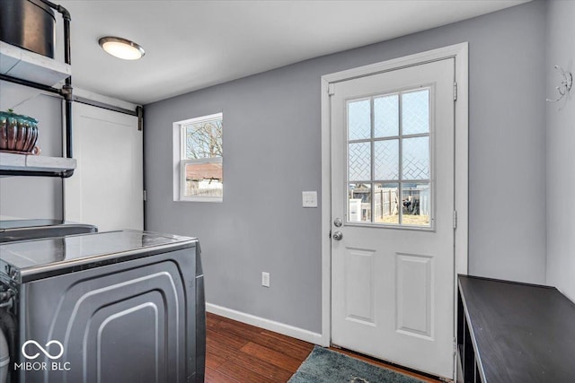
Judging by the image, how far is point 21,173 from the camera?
1.09 metres

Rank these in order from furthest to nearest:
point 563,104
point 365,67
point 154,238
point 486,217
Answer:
point 365,67 > point 486,217 > point 563,104 > point 154,238

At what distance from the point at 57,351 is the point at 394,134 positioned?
195 cm

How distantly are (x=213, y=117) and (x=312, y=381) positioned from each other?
7.88 feet

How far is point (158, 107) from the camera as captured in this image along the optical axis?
10.9ft

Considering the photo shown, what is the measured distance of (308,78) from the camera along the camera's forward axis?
2.29 m

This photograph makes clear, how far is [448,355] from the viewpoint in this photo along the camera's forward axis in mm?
1806

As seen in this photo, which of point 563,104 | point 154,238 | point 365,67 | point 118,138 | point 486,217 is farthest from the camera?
point 118,138

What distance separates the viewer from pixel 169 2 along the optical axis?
5.24ft

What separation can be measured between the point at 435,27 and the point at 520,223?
1290 millimetres

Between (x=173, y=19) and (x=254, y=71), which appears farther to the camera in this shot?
(x=254, y=71)

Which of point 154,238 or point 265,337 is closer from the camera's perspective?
point 154,238

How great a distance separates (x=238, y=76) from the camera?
102 inches

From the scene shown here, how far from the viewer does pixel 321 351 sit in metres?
2.14

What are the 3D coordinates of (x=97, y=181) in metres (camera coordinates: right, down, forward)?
(-2.00, -0.10, 3.04)

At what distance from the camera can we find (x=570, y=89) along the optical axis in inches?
50.4

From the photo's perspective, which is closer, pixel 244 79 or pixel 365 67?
pixel 365 67

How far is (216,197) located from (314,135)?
4.18 ft

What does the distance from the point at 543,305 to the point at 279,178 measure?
5.81 ft

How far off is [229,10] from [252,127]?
1026 mm

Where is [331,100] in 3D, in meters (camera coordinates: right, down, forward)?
(0.33, -0.68, 2.18)

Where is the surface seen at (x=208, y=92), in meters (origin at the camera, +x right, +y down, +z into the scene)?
(-0.78, -0.98, 2.87)

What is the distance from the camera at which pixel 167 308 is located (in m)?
0.93
